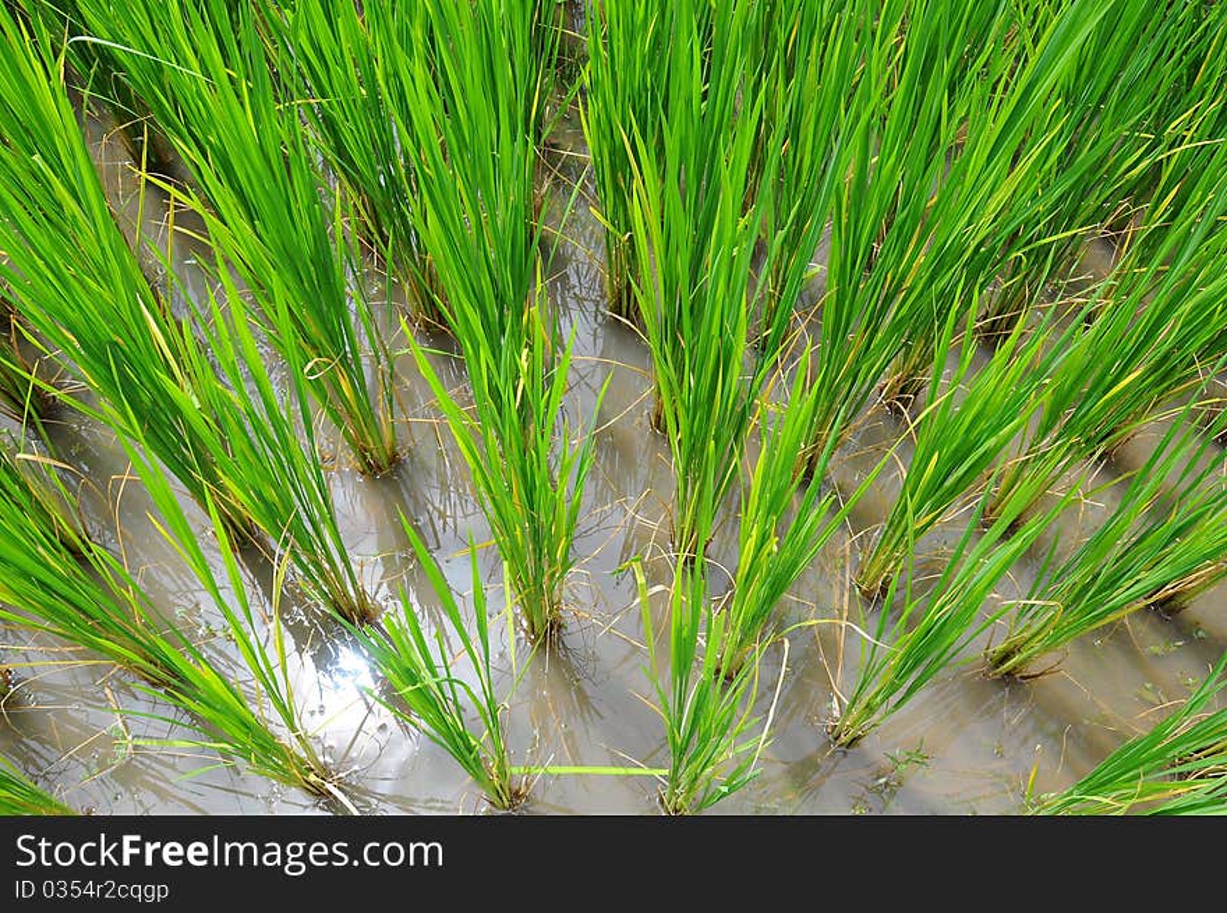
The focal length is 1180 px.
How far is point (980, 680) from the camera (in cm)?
144.1
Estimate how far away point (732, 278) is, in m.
1.272
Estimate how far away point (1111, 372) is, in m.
1.352
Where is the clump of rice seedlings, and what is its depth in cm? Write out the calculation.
Position in the image: (265, 449)
Edges: (195, 304), (346, 619)
Apparent size = sqrt((346 - 195)^2 + (619 - 304)^2) = 349 px
Actual size ≈ 38.3 cm
Distance from the camera = focal length * actual size / apparent size = 1180 * 38.3 / 349 = 129.5 cm
